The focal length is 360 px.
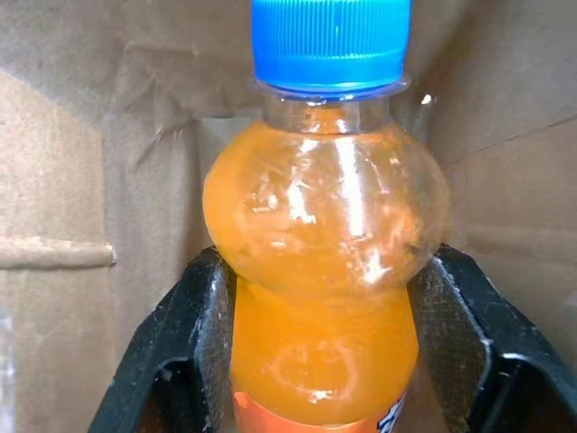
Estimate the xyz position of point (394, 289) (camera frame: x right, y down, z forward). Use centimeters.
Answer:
(2.5, 1.7, 8.1)

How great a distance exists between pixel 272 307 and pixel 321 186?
3.4 cm

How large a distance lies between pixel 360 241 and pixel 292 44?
39 mm

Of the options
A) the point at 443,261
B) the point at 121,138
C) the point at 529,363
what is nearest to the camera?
the point at 529,363

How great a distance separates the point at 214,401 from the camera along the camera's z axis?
70mm

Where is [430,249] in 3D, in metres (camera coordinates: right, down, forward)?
(0.032, 0.007, 0.077)

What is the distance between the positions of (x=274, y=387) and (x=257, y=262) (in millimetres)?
41

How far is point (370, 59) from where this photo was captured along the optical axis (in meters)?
0.062

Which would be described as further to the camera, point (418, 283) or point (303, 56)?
point (418, 283)

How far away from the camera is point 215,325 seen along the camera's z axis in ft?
0.245

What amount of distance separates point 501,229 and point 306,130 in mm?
67

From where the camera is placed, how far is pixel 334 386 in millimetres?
92

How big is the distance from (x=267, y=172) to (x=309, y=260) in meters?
0.020

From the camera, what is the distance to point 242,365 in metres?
0.097

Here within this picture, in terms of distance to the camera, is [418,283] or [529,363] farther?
[418,283]

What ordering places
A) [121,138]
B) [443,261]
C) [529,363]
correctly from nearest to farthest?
[529,363]
[443,261]
[121,138]

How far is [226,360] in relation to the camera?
8.8 centimetres

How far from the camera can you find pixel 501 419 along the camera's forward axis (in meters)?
0.063

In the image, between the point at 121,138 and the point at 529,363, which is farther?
the point at 121,138

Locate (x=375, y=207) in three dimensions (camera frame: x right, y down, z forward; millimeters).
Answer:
(18, -2, 70)

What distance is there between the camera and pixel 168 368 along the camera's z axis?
6.1cm

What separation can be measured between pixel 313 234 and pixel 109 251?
108 millimetres

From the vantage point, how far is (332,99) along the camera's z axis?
6.6 centimetres
